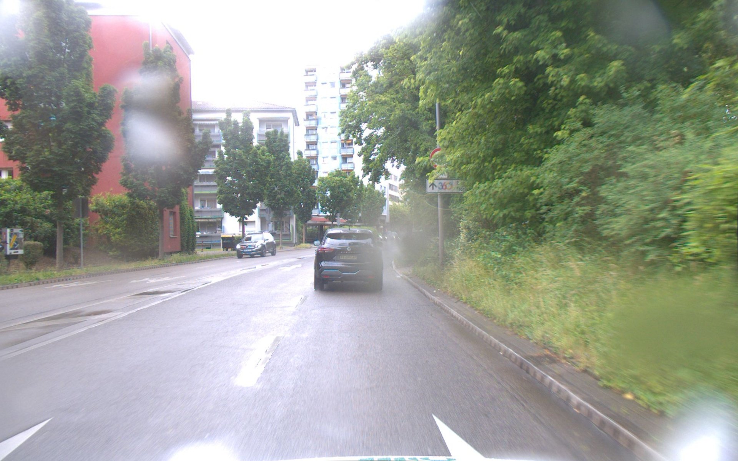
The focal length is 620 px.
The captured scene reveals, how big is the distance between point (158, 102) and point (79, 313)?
23216 mm

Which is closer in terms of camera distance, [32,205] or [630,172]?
[630,172]

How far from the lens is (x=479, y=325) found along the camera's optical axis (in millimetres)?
10128

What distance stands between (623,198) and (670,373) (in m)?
3.34

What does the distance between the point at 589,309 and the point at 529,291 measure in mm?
2886

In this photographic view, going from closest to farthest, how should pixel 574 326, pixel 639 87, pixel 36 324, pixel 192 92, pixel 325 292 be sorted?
1. pixel 574 326
2. pixel 36 324
3. pixel 639 87
4. pixel 325 292
5. pixel 192 92

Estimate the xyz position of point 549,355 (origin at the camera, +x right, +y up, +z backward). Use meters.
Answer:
(2.05, -1.44, -7.30)

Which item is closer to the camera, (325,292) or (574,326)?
(574,326)

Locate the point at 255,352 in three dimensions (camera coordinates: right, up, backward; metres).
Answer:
(-1.58, -1.58, -8.21)

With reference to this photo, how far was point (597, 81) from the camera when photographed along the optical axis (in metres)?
11.7

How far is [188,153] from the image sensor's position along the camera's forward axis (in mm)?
33684

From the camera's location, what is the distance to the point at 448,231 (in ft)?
93.4

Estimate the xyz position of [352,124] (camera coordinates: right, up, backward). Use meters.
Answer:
(-1.03, 4.44, -28.30)

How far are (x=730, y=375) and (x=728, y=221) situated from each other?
3.95ft

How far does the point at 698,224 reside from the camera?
4986 millimetres

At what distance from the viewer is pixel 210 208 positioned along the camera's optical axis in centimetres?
7349

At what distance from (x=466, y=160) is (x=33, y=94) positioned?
17.8 m

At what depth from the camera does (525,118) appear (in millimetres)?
14336

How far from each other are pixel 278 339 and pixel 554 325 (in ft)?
13.2

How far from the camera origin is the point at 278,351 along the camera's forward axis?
8.16 meters

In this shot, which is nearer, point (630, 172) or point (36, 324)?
point (630, 172)

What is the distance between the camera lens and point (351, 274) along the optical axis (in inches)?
609

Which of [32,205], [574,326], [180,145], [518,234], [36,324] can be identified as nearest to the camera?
[574,326]
